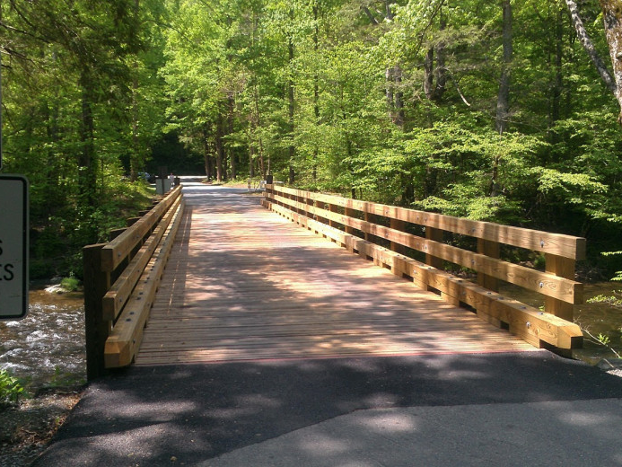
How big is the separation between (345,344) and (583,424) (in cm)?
220

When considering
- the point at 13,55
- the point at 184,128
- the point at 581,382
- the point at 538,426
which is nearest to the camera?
the point at 538,426

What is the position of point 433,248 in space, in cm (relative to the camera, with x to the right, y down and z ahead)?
(152, 18, 763)

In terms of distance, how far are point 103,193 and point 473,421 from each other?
61.2 feet

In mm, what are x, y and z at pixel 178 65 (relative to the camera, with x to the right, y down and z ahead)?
(-10053, -12733, 45920)

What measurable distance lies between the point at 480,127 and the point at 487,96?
3359 millimetres

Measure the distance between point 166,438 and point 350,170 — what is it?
712 inches

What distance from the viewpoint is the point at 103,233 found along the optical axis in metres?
17.7

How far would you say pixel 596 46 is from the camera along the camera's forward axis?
19463 mm

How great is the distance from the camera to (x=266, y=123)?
1455 inches

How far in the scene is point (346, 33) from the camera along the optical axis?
2366 centimetres

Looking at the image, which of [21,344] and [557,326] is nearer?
[557,326]

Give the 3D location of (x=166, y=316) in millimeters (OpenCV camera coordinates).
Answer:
(-1527, 877, 6410)

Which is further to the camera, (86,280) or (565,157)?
(565,157)

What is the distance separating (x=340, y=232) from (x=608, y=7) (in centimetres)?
599

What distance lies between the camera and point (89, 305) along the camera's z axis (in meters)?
4.54

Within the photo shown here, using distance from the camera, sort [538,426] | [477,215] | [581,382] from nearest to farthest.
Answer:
1. [538,426]
2. [581,382]
3. [477,215]

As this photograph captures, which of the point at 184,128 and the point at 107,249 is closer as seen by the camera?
the point at 107,249

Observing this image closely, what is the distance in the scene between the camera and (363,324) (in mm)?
6130

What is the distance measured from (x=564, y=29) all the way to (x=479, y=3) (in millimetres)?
3075

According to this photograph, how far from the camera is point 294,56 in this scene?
34.1m

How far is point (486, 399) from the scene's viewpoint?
4061mm

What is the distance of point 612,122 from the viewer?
1720 cm
